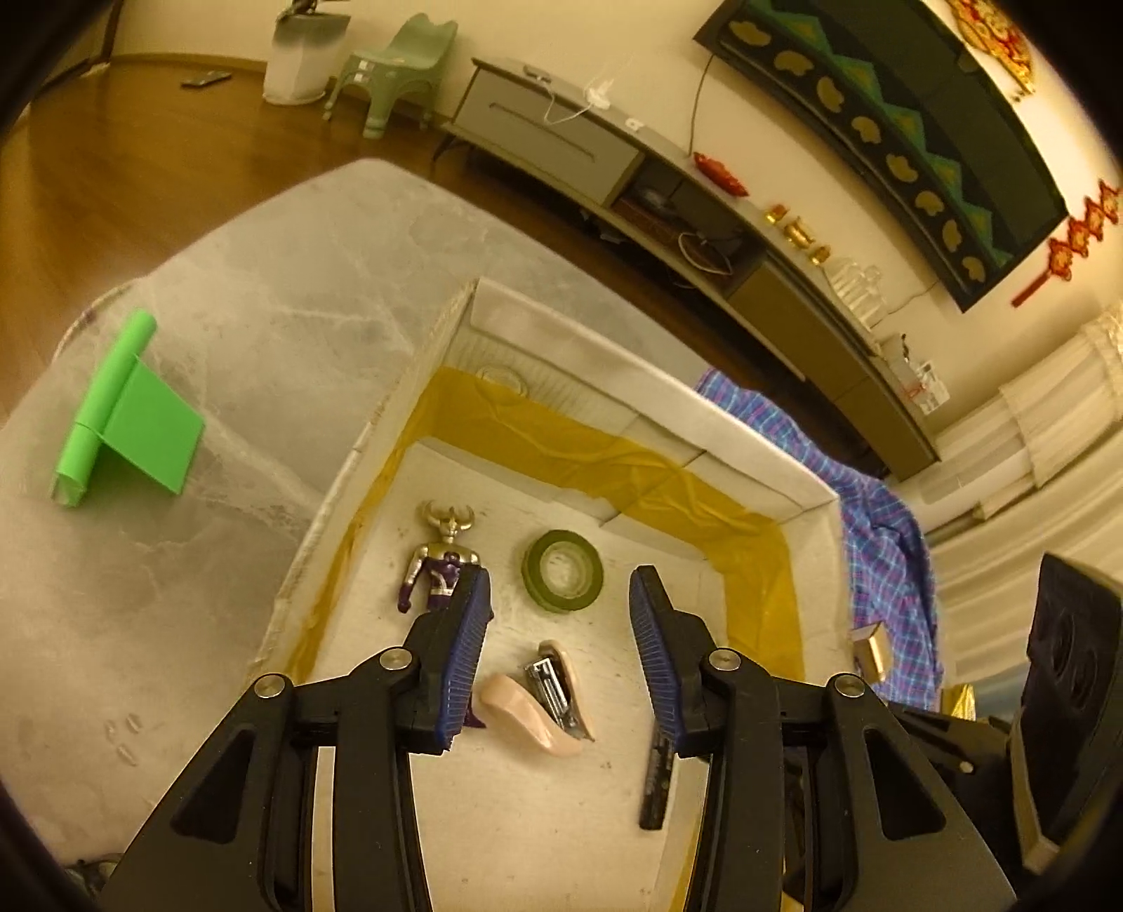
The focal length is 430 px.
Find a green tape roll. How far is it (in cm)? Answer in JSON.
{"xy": [563, 571], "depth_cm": 24.7}
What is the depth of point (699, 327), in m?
1.439
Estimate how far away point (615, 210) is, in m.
1.219
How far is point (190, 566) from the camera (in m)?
0.152
